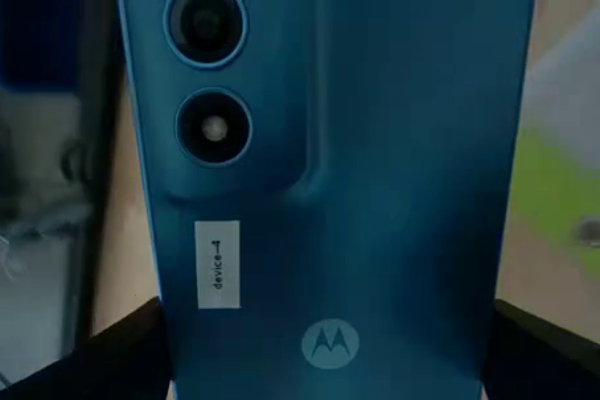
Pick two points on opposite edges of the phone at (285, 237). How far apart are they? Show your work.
True size ≈ 6.8 cm
Edge pixels: (152, 237), (501, 237)
Size in the image = 501 - 152 = 349 px
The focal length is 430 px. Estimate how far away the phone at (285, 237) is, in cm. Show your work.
Depth = focal length × true size / size in the image = 430 × 6.8 / 349 = 8.4 cm
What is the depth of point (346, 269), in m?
0.09
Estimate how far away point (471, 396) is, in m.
0.09
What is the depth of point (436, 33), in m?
0.07
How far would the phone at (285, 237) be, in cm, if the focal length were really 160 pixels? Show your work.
Depth = focal length × true size / size in the image = 160 × 6.8 / 349 = 3.1 cm
